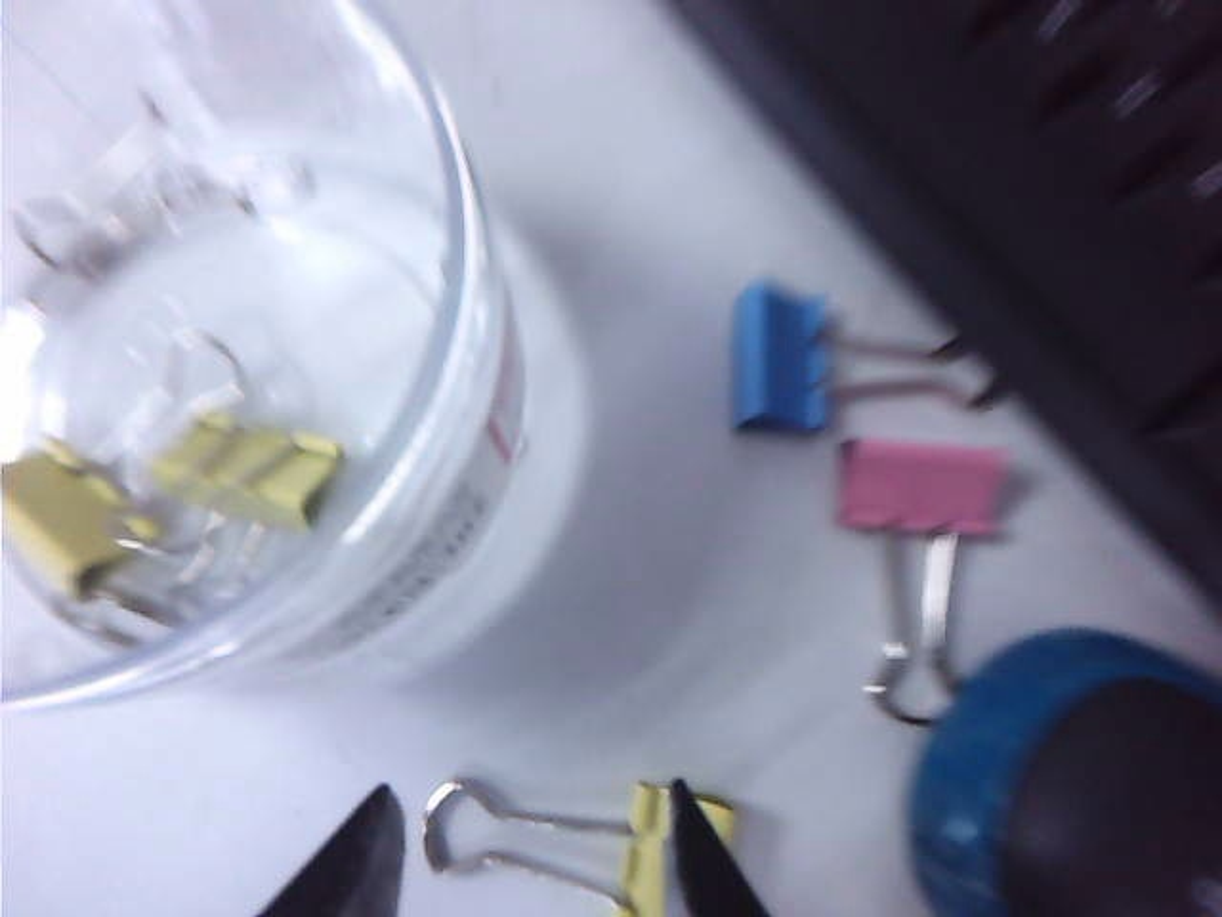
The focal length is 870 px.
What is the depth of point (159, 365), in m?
0.160
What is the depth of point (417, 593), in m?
0.149
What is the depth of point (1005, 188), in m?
0.151
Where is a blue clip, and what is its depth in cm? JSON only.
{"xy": [783, 358], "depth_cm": 15.6}
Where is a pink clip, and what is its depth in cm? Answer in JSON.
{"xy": [923, 488], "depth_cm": 15.3}
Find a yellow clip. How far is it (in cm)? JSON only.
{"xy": [65, 514], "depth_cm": 14.1}
